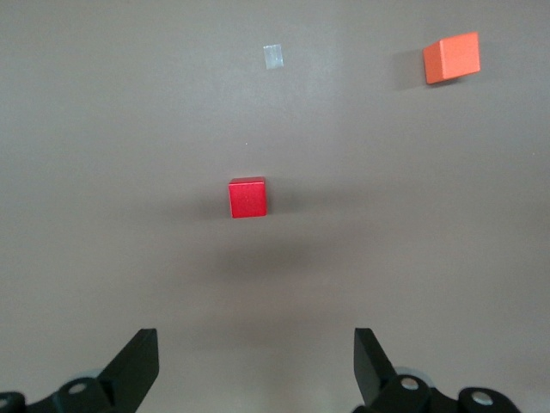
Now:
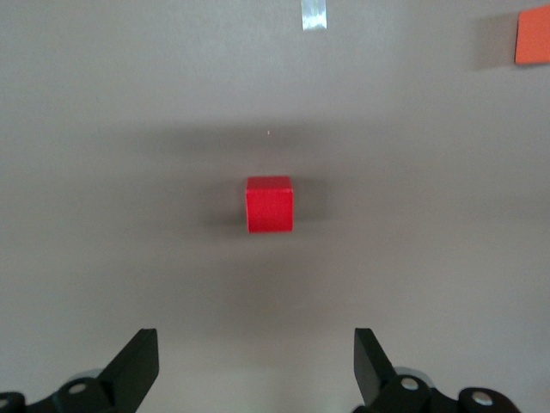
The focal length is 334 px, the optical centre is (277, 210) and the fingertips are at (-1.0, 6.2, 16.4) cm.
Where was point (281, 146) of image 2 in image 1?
[256, 153]
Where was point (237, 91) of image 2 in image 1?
[222, 114]
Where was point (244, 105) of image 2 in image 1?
[227, 124]
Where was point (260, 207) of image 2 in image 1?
[240, 195]
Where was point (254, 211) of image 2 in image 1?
[235, 198]
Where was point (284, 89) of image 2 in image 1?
[256, 111]
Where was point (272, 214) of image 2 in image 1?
[249, 201]
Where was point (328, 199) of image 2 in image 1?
[296, 193]
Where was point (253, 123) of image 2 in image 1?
[234, 137]
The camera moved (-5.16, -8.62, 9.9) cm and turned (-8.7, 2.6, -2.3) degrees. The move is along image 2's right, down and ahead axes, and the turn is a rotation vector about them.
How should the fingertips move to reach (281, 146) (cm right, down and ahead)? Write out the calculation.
Same point in image 1: (256, 153)
Lens distortion: small
Corrected for the turn = (256, 153) rotated by (8.7, -2.6, 2.3) degrees = (243, 98)
Disparity in y = 98 - 146 = -48 px
Pixels from centre = 98 - 210 = -112 px
Depth = (focal length · move down - pixels from centre · move ahead) / disparity = (334 · (-8.62) - (-112) · 9.9) / (-48) = (-2879.08 - (-1108.8)) / (-48) = -1770.28 / (-48) = 36.9 cm
Right of the camera = (x - centre x) · depth / focal length = (281 - 277) · 36.9 / 334 = 0.4 cm
Down from the camera = (y - centre y) · depth / focal length = (146 - 210) · 36.9 / 334 = -7.1 cm
Offset = (right, down, depth) - fingertips = (0.4, -7.1, 36.9) - (-1.0, 6.2, 16.4) = (1.4, -13.3, 20.5) cm
Would closing now pinch that exact spot? no
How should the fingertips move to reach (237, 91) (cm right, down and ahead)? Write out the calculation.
Same point in image 1: (222, 114)
Lens distortion: small
Corrected for the turn = (222, 114) rotated by (8.7, -2.6, 2.3) degrees = (208, 52)
Disparity in y = 52 - 91 = -39 px
Pixels from centre = 52 - 210 = -158 px
Depth = (focal length · move down - pixels from centre · move ahead) / disparity = (334 · (-8.62) - (-158) · 9.9) / (-39) = (-2879.08 - (-1564.2)) / (-39) = -1314.88 / (-39) = 33.7 cm
Right of the camera = (x - centre x) · depth / focal length = (237 - 277) · 33.7 / 334 = -4.0 cm
Down from the camera = (y - centre y) · depth / focal length = (91 - 210) · 33.7 / 334 = -12.0 cm
Offset = (right, down, depth) - fingertips = (-4.0, -12.0, 33.7) - (-1.0, 6.2, 16.4) = (-3.0, -18.2, 17.3) cm
Would closing now pinch that exact spot? no
